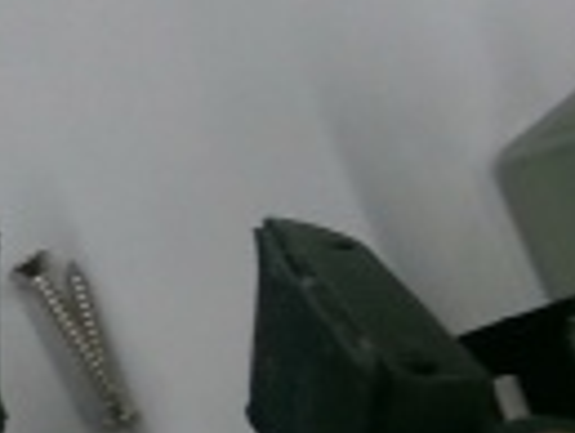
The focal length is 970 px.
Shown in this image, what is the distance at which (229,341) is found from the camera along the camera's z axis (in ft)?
0.464

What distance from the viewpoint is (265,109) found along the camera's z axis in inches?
6.05

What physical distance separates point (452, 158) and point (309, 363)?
0.263 ft

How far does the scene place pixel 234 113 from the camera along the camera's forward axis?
15.2cm

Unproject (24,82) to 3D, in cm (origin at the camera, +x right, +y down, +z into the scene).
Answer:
(-4.0, -2.1, 14.5)

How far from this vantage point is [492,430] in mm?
75

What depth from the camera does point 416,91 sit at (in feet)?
0.528

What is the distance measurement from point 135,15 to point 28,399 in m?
0.062

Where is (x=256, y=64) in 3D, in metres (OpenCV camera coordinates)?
(-0.005, -0.024, 0.156)

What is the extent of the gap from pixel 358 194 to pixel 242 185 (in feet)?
0.058

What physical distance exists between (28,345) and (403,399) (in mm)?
75

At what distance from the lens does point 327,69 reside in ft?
0.519

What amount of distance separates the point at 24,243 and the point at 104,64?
0.031 metres

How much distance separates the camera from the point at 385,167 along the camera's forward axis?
0.511 ft

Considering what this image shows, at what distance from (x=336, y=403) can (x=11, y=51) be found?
0.297 feet

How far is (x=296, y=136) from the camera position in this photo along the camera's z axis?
0.504ft

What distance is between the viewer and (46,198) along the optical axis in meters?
0.141

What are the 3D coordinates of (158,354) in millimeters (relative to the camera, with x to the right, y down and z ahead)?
(-19, 20, 138)
